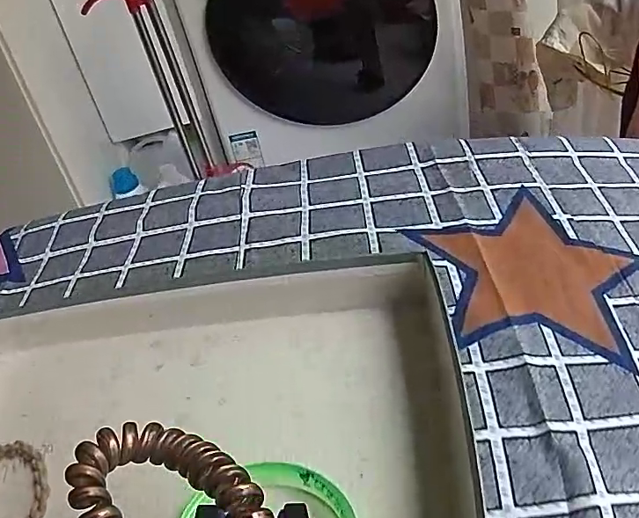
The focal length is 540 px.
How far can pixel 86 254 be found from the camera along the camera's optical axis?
39.4 cm

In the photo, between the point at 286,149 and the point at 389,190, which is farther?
the point at 286,149

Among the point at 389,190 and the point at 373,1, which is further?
the point at 373,1

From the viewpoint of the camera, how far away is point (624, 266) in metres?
0.297

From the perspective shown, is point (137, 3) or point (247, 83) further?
point (247, 83)

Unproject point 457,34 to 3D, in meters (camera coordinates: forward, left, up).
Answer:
(1.153, -0.323, 0.529)

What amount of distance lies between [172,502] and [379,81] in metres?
1.131

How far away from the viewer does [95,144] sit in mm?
1179

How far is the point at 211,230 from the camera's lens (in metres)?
0.383

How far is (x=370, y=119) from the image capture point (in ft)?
4.138

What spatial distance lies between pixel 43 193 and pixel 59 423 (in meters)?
0.881

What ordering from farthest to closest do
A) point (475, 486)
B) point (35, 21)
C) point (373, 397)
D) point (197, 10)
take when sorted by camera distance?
point (197, 10) > point (35, 21) > point (373, 397) > point (475, 486)

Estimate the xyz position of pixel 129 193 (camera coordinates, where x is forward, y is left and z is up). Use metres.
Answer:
(1.217, 0.435, 0.166)

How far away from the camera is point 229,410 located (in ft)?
0.826

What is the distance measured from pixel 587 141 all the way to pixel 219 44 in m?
0.919

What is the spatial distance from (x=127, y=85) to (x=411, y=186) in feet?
3.355

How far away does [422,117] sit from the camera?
1271 mm

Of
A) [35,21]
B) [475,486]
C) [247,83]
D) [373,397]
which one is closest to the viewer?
[475,486]

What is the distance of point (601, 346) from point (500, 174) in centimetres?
16.7

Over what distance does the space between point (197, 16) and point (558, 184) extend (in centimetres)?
95.6

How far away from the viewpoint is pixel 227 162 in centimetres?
132.2

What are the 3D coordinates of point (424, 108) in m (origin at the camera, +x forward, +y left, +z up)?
(1.255, -0.254, 0.367)

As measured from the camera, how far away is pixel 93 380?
0.281m
